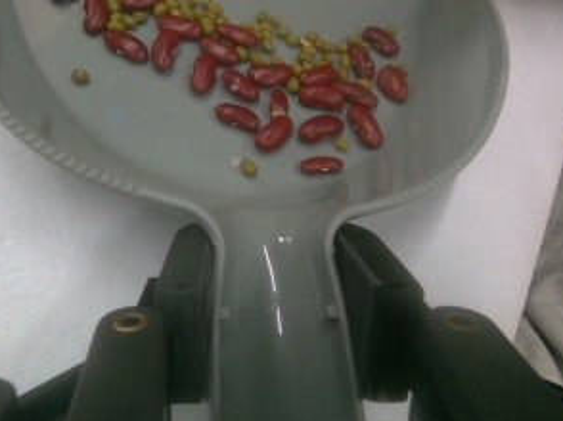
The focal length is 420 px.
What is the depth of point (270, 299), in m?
0.082
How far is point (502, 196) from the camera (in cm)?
16.0
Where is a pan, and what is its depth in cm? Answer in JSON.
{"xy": [125, 129], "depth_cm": 11.9}
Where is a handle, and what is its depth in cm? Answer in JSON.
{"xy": [286, 406], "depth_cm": 7.2}
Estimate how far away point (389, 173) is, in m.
0.115
